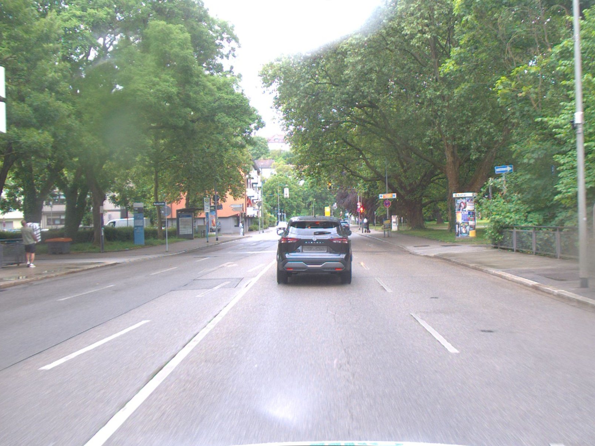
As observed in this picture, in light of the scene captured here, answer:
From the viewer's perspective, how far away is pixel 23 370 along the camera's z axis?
6404mm

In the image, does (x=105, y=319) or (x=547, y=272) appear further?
(x=547, y=272)

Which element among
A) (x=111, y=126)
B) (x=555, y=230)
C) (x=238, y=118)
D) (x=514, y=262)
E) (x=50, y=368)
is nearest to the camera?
(x=50, y=368)

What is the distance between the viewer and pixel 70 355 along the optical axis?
277 inches

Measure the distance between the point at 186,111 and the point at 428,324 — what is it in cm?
2691

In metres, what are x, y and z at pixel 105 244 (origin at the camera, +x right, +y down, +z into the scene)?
(-11.70, 1.25, 37.24)

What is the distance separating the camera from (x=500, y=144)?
41.5 meters

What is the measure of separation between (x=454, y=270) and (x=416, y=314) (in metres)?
8.70

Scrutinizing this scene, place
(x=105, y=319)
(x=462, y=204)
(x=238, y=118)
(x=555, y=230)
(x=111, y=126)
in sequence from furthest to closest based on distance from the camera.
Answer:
(x=462, y=204) → (x=238, y=118) → (x=111, y=126) → (x=555, y=230) → (x=105, y=319)

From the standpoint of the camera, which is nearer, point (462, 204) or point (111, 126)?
point (111, 126)

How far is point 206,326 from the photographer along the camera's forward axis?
8.68 metres

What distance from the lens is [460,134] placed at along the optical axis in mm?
41320

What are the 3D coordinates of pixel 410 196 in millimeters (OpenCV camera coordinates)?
(9750, -2216, 51531)

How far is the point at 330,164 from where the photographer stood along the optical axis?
64.3 m

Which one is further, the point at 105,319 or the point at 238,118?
the point at 238,118

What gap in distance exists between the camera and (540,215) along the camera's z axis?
2385 cm

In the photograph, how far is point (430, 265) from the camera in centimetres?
1970

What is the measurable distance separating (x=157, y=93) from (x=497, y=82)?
15727mm

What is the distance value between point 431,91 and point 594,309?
25.7 meters

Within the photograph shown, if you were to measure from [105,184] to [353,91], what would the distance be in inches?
701

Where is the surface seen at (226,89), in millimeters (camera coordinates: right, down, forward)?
(-3945, -7055, 33552)

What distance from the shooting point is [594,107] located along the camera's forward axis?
17520 mm

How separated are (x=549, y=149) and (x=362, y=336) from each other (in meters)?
18.4
